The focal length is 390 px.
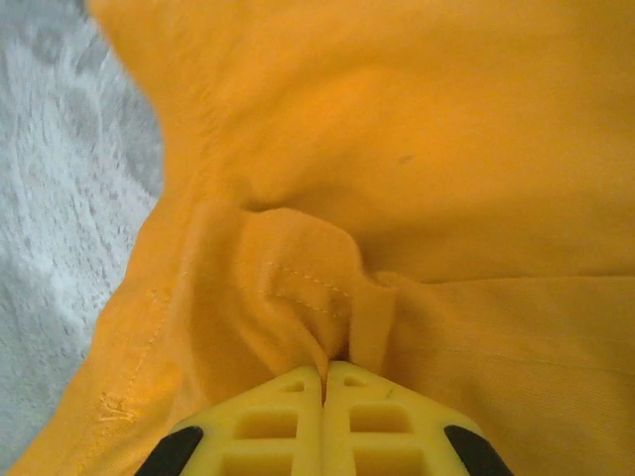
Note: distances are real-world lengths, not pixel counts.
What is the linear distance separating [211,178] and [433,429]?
0.092 meters

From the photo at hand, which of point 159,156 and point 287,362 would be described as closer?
point 287,362

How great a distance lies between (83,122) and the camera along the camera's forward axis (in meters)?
0.149

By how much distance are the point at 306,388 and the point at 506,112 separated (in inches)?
3.43

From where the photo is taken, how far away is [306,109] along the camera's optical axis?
116 millimetres

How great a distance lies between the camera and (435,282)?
103mm

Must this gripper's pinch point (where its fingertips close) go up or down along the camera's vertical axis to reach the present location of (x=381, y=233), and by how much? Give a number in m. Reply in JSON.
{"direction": "up", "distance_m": 0.037}

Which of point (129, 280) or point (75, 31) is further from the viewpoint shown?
point (75, 31)

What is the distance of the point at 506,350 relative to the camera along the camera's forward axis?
0.305 feet

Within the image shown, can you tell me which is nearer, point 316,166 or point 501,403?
point 501,403

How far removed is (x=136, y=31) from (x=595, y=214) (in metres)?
0.156

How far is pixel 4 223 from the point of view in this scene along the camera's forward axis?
15.4cm

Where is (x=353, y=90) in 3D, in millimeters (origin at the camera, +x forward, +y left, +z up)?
(113, -10, 43)

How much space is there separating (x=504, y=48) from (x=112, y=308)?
14.3 cm

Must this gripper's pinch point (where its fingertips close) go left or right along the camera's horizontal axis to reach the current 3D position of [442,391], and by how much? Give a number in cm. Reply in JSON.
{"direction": "right", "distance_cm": 2.9}

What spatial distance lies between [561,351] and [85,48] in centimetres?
19.3

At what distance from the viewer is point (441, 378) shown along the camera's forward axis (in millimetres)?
95

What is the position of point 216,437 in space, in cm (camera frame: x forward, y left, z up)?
(6.1, 1.6, -3.2)

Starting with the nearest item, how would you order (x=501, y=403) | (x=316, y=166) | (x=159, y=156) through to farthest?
(x=501, y=403) → (x=316, y=166) → (x=159, y=156)

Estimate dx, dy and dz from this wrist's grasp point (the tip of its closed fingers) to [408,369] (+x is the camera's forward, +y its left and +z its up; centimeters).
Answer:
(0.4, -2.1, 0.2)

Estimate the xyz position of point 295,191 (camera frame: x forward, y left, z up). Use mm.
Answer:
(114, 7, 14)

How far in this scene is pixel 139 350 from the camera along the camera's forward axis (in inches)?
4.69

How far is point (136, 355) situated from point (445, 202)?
10.2cm

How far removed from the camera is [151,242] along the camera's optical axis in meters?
0.124

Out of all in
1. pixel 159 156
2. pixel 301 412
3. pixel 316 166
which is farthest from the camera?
pixel 159 156

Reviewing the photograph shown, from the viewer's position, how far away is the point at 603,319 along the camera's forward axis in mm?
91

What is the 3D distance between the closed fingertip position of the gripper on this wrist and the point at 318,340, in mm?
11
